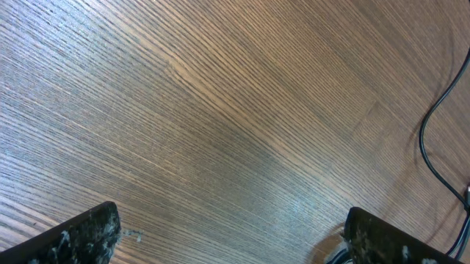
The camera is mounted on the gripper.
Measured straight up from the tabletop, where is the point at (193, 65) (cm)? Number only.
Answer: 0.0
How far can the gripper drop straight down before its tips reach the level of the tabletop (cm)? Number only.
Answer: 8.8
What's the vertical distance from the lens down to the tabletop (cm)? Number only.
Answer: 17.2
